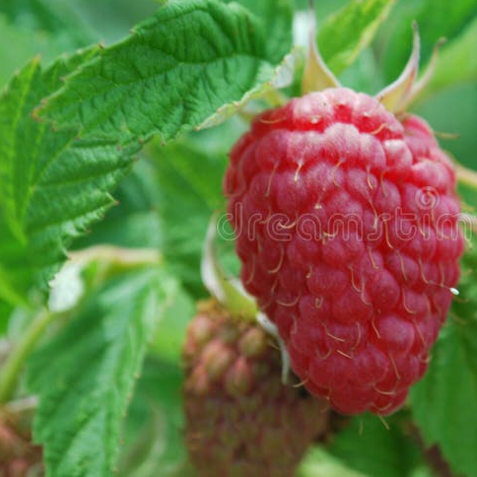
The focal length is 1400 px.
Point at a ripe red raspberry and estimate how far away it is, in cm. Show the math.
Pixel: (346, 242)
Opposite edges: (316, 92), (381, 411)
Size in pixels = √((381 − 316)² + (411 − 92)²) = 326 px
Real size ≈ 2.4 cm
Depth = focal length × real size ÷ size in pixels = 1400 × 2.4 ÷ 326 = 10.3 cm
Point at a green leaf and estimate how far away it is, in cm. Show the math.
Pixel: (169, 74)
Opposite edges: (38, 117), (263, 36)
Size in pixels = √((263 − 38)² + (117 − 36)²) = 239 px
Real size ≈ 1.8 cm
Depth = focal length × real size ÷ size in pixels = 1400 × 1.8 ÷ 239 = 10.5 cm
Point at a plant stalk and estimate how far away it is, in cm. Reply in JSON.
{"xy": [19, 358], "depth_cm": 12.8}
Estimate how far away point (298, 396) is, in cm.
11.7
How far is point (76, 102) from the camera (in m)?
0.100
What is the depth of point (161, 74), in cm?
10.3
